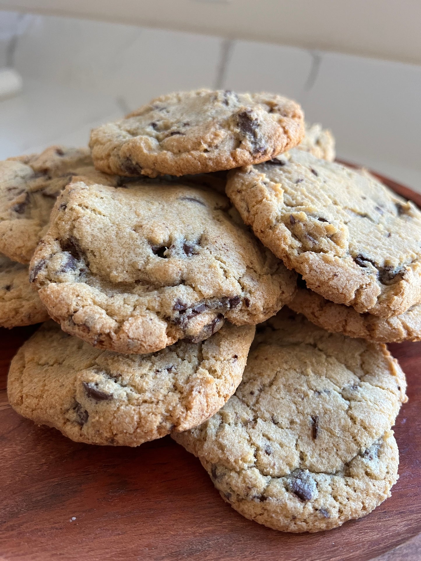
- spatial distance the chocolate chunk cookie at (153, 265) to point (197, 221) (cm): 2.5
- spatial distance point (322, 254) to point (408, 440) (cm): 7.2
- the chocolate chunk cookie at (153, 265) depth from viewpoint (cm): 21.1
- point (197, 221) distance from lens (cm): 22.7
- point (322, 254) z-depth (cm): 21.7
